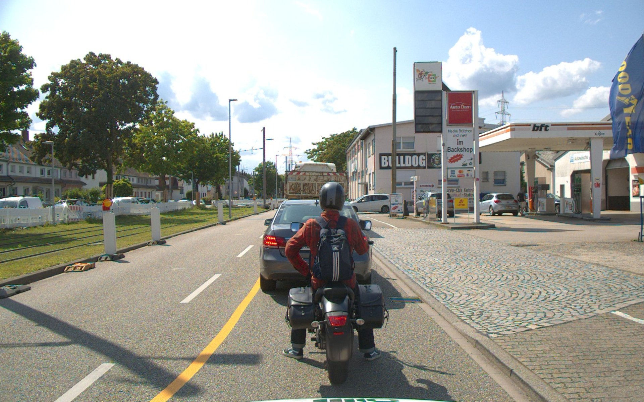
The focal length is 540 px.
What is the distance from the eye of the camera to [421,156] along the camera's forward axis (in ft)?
163

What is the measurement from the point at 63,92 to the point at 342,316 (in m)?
41.6

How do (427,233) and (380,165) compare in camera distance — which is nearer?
(427,233)

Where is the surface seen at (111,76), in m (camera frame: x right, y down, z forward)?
(-15.34, -8.28, 38.59)

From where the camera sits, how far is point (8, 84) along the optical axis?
77.1 feet

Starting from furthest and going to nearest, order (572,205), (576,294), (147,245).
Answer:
(572,205) → (147,245) → (576,294)

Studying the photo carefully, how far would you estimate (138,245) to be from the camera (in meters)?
17.3

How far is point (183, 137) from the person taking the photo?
61393 mm

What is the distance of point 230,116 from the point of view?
4154cm

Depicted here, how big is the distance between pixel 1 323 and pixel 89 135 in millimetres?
33333

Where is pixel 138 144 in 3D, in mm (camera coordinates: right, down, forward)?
(-15685, -4223, 45044)

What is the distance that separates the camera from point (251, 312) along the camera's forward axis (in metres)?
7.51

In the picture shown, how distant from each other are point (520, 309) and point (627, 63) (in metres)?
12.7

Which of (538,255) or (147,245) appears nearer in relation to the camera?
(538,255)

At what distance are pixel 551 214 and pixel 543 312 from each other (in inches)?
1129

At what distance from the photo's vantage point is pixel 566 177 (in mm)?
48152

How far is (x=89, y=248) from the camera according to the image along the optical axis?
1722 cm

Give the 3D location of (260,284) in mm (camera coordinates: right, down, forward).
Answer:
(-1174, 1460, 9573)

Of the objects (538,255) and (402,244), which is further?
(402,244)

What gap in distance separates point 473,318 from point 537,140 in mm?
26290

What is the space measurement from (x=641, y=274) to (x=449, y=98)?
17.2 meters

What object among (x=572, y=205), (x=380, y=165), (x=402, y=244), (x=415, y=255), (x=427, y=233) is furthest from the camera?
(x=380, y=165)

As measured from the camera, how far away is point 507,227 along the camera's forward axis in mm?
23588
